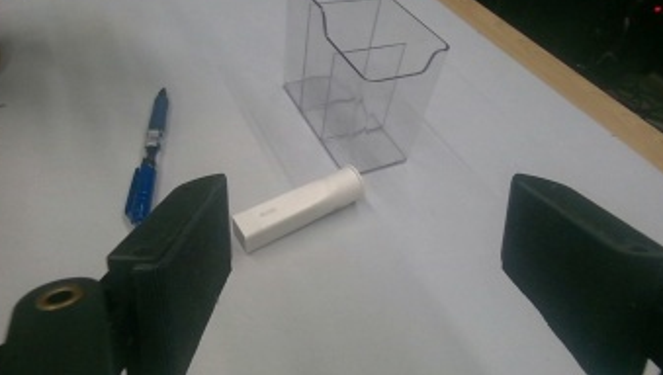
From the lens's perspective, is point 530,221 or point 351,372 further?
point 351,372

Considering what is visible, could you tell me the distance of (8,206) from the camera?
0.862ft

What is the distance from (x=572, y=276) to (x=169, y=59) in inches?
15.49

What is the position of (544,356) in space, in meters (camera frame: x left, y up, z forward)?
(-0.122, -0.097, 0.248)

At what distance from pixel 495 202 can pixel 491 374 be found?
0.437 feet

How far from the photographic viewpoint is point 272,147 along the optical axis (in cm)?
33.2

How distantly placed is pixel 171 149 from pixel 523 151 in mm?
293

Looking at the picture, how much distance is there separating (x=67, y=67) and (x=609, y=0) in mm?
1640

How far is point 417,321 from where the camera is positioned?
25.2 centimetres

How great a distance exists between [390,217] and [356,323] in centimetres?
8.4

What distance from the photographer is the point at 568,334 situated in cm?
7.8

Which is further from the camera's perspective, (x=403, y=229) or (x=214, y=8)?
(x=214, y=8)

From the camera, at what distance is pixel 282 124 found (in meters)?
0.353

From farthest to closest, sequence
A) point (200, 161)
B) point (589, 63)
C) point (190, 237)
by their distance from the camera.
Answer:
point (589, 63)
point (200, 161)
point (190, 237)

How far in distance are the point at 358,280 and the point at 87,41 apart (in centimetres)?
34.1

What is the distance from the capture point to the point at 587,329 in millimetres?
73

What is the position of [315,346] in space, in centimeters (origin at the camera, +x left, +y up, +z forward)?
(0.9, -8.6, 23.4)

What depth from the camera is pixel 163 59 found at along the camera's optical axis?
15.31 inches

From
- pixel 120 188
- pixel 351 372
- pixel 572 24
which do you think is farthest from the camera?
pixel 572 24

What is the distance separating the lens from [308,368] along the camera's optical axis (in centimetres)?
22.5

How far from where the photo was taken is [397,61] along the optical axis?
0.305 m

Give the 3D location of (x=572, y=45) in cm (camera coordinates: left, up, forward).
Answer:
(-86.0, 50.8, 151.2)
